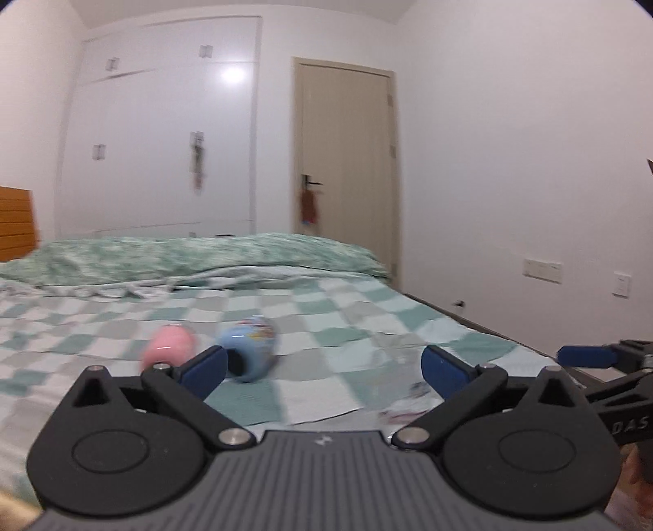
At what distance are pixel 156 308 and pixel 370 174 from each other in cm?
203.5

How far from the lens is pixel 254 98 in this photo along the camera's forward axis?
6.712ft

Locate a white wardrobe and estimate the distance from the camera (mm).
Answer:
(163, 130), 1909 mm

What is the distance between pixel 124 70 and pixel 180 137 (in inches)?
36.02

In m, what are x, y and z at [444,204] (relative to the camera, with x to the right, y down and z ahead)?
(0.823, -0.474, 1.970)

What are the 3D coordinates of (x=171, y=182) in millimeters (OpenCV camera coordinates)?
(-1150, -667, 1996)

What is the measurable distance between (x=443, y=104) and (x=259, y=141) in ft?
4.521

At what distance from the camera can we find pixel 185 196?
2.042 meters

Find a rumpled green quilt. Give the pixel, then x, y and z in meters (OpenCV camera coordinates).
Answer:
(204,261), at (-0.439, -0.040, 1.047)

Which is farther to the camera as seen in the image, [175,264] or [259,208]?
[259,208]

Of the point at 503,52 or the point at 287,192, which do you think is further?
the point at 287,192

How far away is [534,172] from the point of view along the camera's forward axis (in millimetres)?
1213

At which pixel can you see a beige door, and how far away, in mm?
(347, 163), 2317 mm

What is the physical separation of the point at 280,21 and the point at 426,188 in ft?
6.346

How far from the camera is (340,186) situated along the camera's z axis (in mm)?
2332

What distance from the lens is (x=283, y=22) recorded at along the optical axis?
6.444 ft

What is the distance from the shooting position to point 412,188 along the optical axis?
7.646 ft

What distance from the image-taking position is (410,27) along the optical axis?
6.381ft

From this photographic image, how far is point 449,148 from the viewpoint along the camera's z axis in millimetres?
1842

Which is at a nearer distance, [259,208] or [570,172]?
[570,172]
